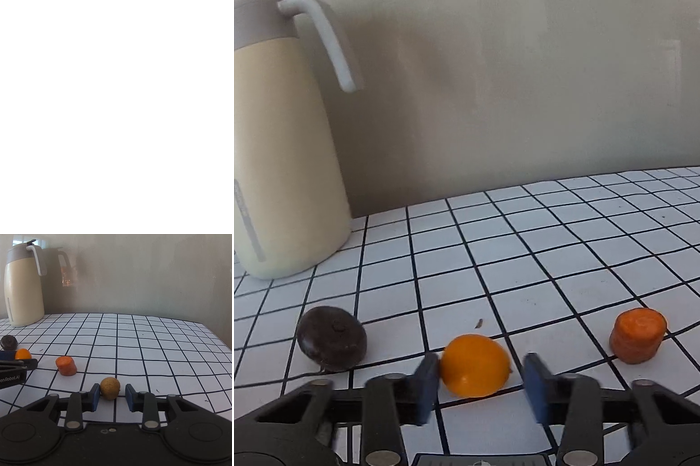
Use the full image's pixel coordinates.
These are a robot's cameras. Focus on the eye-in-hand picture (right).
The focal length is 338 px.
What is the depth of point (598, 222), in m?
0.31
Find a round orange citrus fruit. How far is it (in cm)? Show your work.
Location: (476, 365)
Endpoints: (473, 333), (477, 398)
Span in pixels = sqrt((477 - 473)^2 + (398 - 333)^2) = 65 px
True span: about 3.0 cm
Depth = focal length * true span / span in pixels = 338 * 3.0 / 65 = 15.6 cm
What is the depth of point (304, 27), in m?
0.27
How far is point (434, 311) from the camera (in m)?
0.23
